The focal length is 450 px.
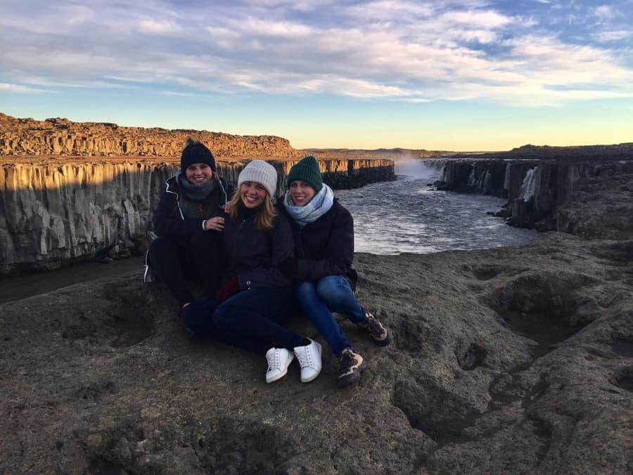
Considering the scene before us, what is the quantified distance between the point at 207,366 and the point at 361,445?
1.67 meters

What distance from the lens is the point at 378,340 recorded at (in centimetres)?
461

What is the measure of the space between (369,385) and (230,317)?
1413 mm

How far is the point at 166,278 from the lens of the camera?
16.2ft

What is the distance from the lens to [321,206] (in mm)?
4637

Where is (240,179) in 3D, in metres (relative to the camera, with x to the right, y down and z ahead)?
(-0.79, -0.60, 4.70)

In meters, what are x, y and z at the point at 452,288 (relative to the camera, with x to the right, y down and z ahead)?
(2.10, 0.79, 6.99)

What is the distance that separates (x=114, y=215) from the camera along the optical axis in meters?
18.0

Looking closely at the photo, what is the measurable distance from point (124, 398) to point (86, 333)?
1639 mm

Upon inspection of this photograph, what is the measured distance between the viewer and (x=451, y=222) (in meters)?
25.6

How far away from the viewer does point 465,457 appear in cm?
327

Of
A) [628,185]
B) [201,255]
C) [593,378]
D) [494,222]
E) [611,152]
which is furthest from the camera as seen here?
[611,152]

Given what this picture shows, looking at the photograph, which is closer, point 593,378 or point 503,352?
point 593,378

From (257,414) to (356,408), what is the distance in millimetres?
809

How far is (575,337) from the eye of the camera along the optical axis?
5.33 metres

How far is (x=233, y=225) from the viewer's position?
4.75 m

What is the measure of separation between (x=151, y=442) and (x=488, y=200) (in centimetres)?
4037

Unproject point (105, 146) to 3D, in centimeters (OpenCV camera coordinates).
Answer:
(-1596, -687, 3434)

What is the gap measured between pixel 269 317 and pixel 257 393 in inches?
31.6

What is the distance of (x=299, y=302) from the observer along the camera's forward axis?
451 centimetres

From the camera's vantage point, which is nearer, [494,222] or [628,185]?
[628,185]

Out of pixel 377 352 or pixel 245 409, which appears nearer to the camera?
pixel 245 409

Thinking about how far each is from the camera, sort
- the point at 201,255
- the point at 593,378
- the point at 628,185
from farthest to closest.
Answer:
1. the point at 628,185
2. the point at 201,255
3. the point at 593,378
